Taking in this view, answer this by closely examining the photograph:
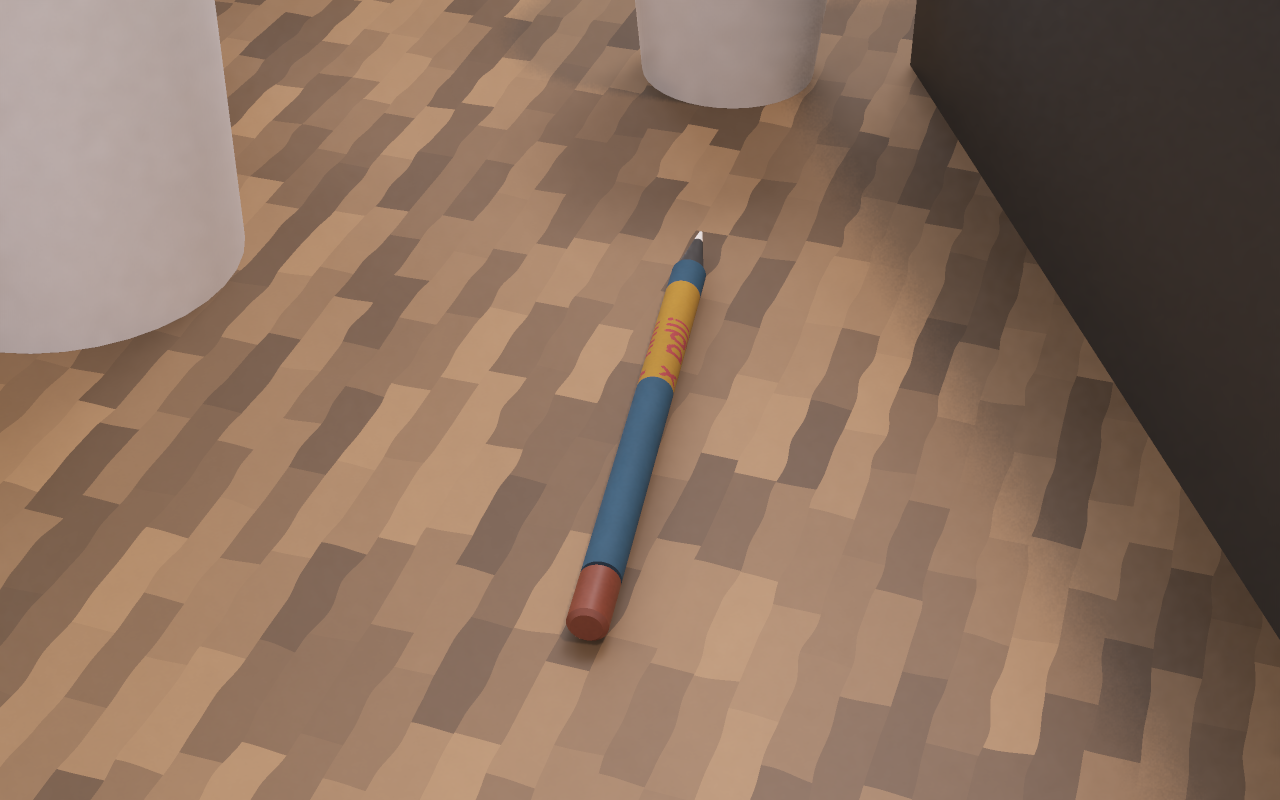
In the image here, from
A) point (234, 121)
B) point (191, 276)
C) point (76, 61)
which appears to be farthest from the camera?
point (234, 121)

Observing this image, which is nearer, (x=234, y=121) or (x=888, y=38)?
(x=234, y=121)

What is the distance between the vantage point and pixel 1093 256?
447mm

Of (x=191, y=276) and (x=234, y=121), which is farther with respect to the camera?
(x=234, y=121)

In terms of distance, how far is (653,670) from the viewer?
36.6 cm

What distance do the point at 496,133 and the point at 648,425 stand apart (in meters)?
0.148

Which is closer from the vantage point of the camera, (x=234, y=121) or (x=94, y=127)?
(x=94, y=127)

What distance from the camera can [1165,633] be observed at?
376mm

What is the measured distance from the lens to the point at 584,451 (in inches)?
16.53

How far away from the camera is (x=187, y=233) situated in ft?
1.480

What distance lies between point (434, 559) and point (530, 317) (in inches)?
3.48

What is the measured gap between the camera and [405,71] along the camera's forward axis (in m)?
0.563

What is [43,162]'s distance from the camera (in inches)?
16.51

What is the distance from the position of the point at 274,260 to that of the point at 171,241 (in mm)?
37

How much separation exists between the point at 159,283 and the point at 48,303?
0.025m

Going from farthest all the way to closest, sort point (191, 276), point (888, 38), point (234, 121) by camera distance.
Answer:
point (888, 38)
point (234, 121)
point (191, 276)

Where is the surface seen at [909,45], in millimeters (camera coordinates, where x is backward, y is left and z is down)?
(-580, -80, -105)

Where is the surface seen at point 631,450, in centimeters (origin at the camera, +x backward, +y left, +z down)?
(-40.7, 0.2, 1.1)

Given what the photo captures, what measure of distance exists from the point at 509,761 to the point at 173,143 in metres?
0.172

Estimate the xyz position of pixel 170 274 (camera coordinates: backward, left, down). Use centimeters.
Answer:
(-45.1, 10.9, -2.9)

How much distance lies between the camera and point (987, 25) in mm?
501

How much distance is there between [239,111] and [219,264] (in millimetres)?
90

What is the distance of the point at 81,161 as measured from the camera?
0.423 metres
